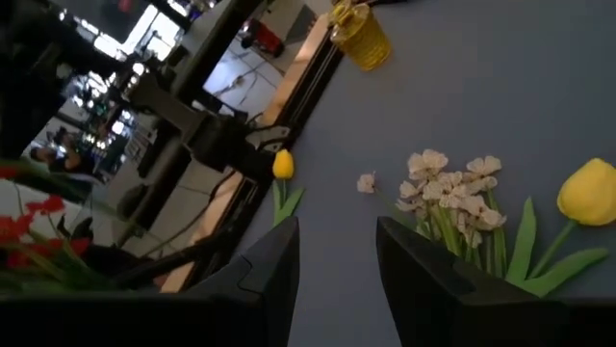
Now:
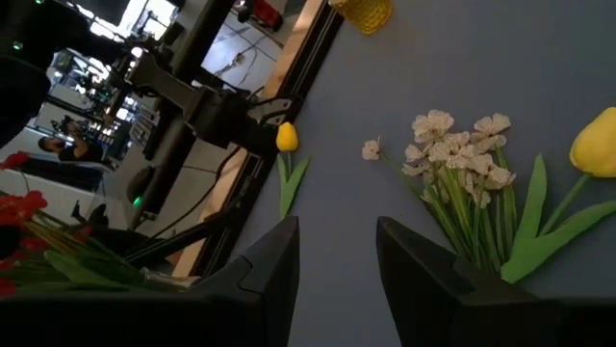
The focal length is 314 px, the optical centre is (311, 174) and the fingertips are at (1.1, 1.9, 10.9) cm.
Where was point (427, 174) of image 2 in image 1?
[420, 211]
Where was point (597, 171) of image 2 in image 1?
[583, 218]
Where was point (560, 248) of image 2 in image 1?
[549, 292]
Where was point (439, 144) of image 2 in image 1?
[433, 182]
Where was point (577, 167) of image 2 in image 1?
[564, 214]
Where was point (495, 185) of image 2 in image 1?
[486, 226]
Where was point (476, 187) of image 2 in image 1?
[468, 227]
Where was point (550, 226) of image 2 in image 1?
[538, 271]
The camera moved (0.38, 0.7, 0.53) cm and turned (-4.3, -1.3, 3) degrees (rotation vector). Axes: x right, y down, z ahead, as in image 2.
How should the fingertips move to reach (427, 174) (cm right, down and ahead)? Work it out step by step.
In image 1: (420, 211)
Lens distortion: small
Corrected for the turn = (420, 211) rotated by (4.3, 1.3, -3) degrees = (429, 182)
Shift in y = 182 − 174 = 8 px, too small to triangulate
Depth ≈ 30.6 cm
Right of the camera = (x − centre x) × depth ÷ focal length = (427 − 311) × 30.6 ÷ 314 = 11.3 cm
Down from the camera = (y − centre y) × depth ÷ focal length = (174 − 174) × 30.6 ÷ 314 = 0.0 cm
Offset = (right, down, depth) − fingertips = (11.3, 0.0, 30.6) − (1.1, 1.9, 10.9) = (10.2, -1.9, 19.7) cm
Between the fingers? no
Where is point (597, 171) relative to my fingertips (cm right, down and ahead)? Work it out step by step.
In image 1: (583, 218)
Lens distortion: small
Corrected for the turn = (583, 218) rotated by (4.3, 1.3, -3) degrees = (595, 180)
Shift in y = 180 − 171 = 9 px, too small to triangulate
Depth ≈ 21.4 cm
Right of the camera ≈ 19.7 cm
Down from the camera ≈ -0.2 cm
Offset = (right, down, depth) − fingertips = (19.7, -0.2, 21.4) − (1.1, 1.9, 10.9) = (18.6, -2.1, 10.5) cm
Between the fingers? no
